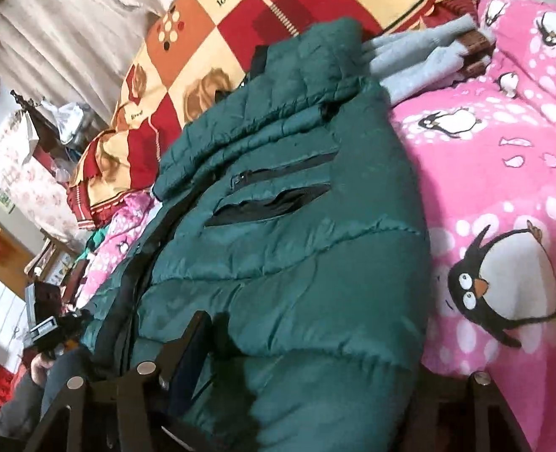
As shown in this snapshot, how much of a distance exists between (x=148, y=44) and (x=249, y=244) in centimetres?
84.3

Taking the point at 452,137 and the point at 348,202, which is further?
the point at 452,137

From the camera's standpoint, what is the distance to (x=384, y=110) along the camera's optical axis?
201 millimetres

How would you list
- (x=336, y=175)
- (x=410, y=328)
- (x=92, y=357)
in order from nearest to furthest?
(x=410, y=328), (x=336, y=175), (x=92, y=357)

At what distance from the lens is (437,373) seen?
0.219 ft

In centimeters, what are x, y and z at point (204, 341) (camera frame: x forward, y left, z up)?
(9.7, 3.0, -4.7)

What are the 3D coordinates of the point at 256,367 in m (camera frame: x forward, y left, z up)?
(0.085, 0.008, -0.051)

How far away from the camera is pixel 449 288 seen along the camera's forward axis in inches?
3.25

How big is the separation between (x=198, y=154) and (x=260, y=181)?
20.1 centimetres

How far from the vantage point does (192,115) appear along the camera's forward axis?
600 mm

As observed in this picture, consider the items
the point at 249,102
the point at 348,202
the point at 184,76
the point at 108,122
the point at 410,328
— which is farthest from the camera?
the point at 108,122

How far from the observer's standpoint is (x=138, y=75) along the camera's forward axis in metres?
0.665

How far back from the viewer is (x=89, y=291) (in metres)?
0.591

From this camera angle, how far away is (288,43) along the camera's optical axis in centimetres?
36.6

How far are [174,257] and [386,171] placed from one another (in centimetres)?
15.3

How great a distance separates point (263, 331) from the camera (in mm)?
89

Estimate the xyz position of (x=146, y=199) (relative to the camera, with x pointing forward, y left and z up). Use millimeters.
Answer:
(745, 412, 92)

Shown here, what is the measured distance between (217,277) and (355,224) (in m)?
0.080

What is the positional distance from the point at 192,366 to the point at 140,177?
785 mm

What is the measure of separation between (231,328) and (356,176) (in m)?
0.090

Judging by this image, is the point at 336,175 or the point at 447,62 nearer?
the point at 336,175

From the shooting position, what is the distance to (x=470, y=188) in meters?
0.104
